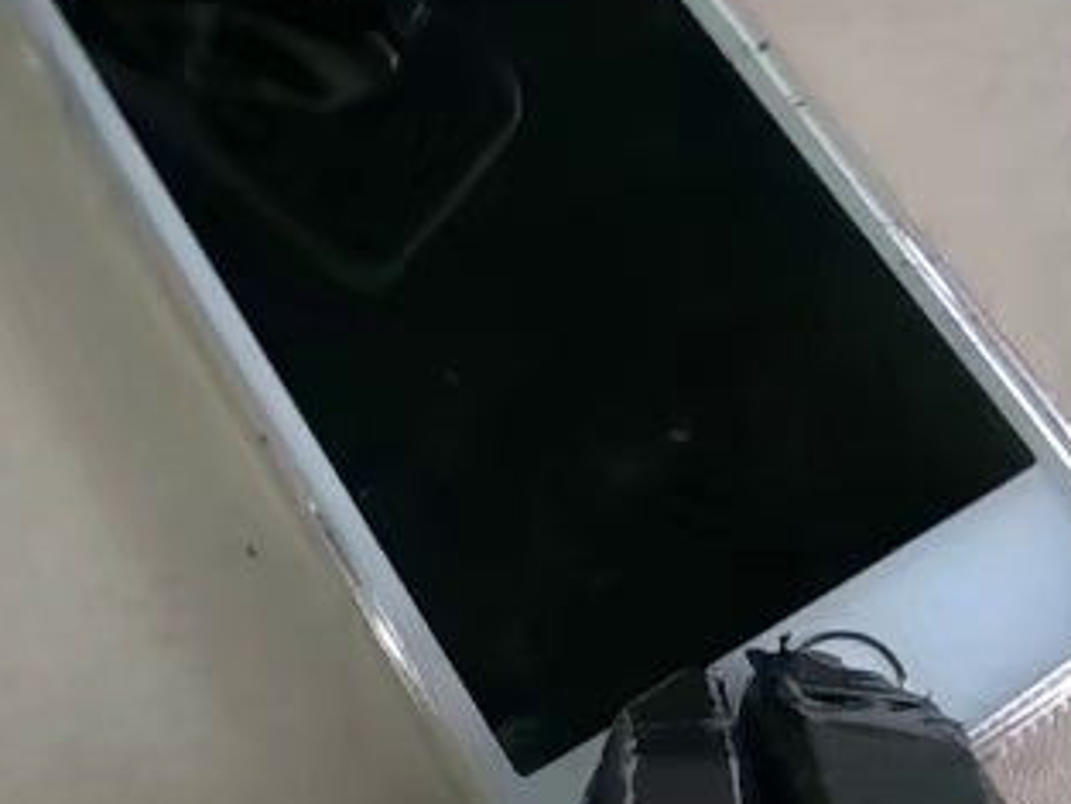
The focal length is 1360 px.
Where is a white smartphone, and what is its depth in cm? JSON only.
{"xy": [627, 402], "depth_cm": 11.0}
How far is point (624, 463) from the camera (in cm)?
10.7
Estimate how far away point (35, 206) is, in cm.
12.1
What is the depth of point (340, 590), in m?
0.108
